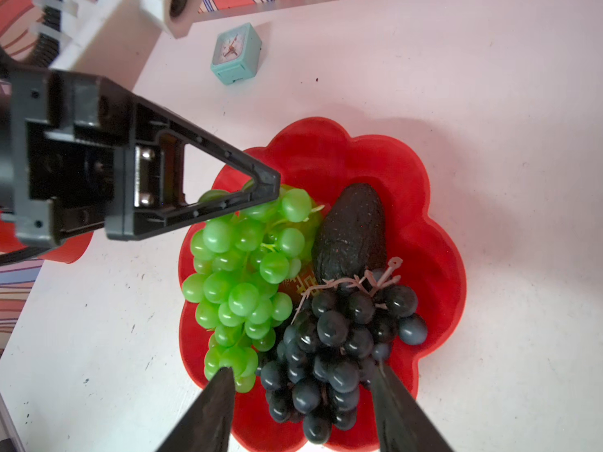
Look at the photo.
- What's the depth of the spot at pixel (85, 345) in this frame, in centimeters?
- 40 cm
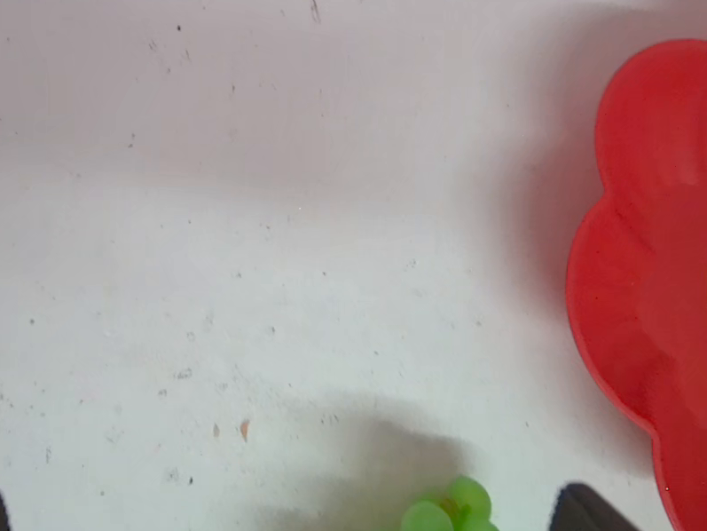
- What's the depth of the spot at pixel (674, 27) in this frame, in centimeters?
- 34 cm
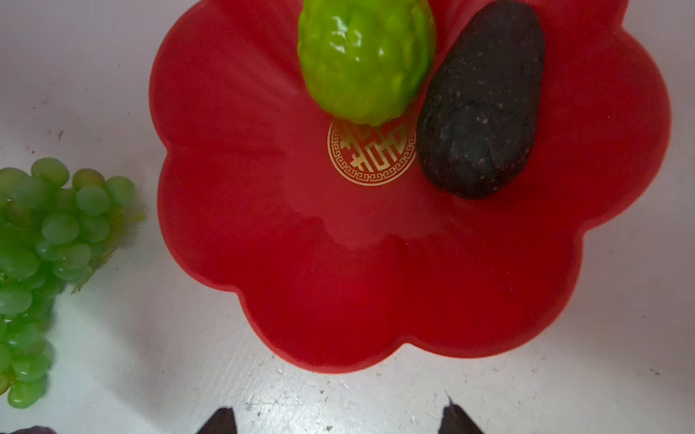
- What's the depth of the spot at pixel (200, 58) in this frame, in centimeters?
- 21 cm
